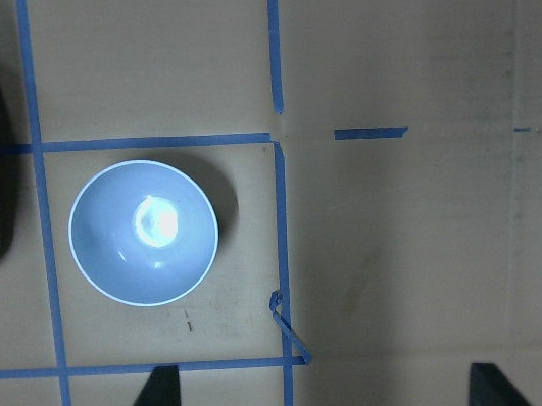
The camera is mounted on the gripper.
Estimate the camera's range to the spot at (x=494, y=356). In m, please. 0.501 metres
Compute the depth of the spot at (x=218, y=206) in camera coordinates. In m, please. 0.484 metres
1 metre: is the spot at (x=362, y=310) farther than that from the camera? no
What distance separates the spot at (x=494, y=356) from the spot at (x=12, y=196), in m? 0.529 metres
Depth estimate for the spot at (x=346, y=246), please. In m, please. 0.485 metres
Tell me the distance between the camera and the spot at (x=317, y=230). In m, please. 0.483 metres
What is the true 3D distance from the spot at (x=346, y=246) to the spot at (x=218, y=206), in m? 0.137 metres
